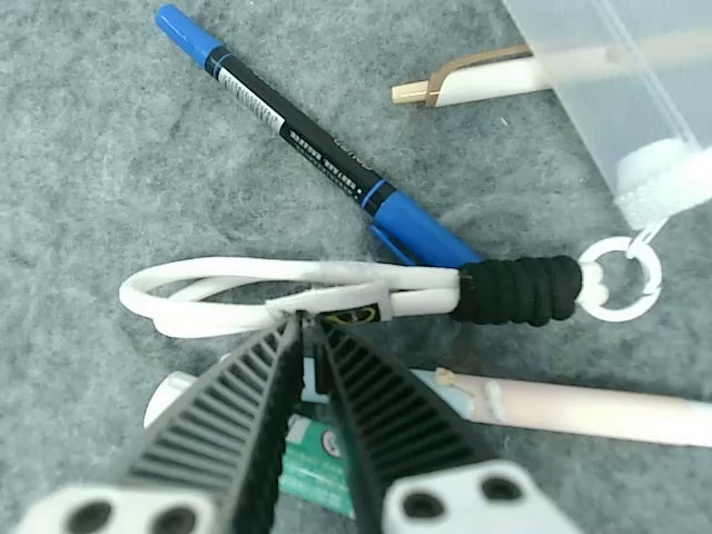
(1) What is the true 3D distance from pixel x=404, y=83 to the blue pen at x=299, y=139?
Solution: Approximately 0.042 m.
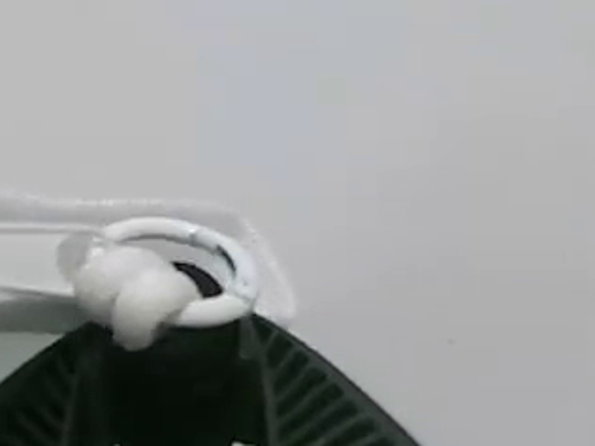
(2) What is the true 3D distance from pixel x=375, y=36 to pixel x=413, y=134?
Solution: Approximately 0.050 m.
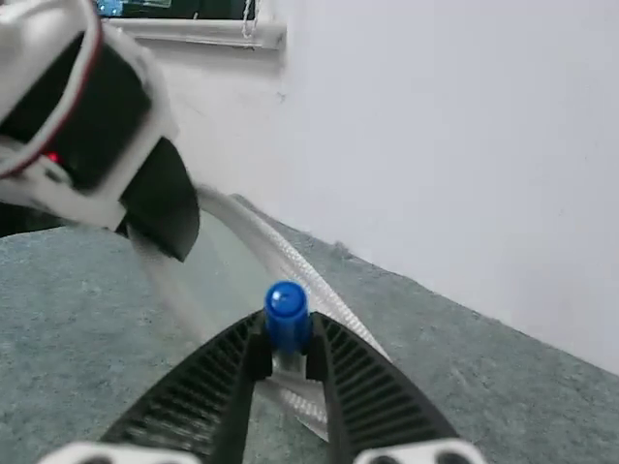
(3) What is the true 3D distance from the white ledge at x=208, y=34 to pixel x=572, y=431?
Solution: Approximately 0.648 m.
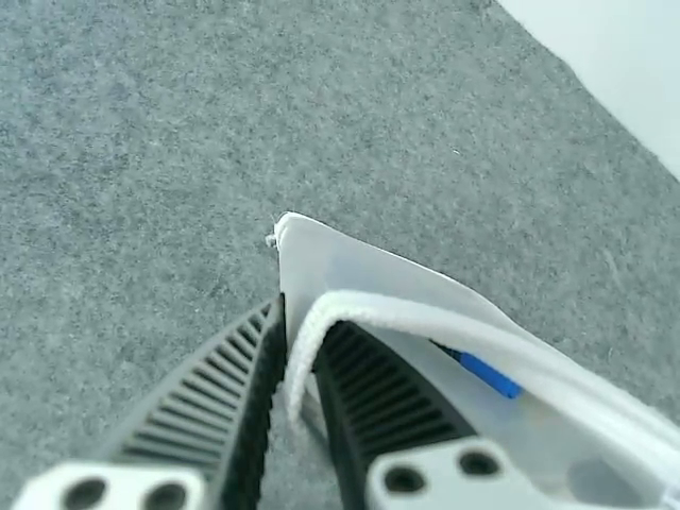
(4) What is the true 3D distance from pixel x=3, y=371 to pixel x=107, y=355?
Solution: Approximately 0.047 m.
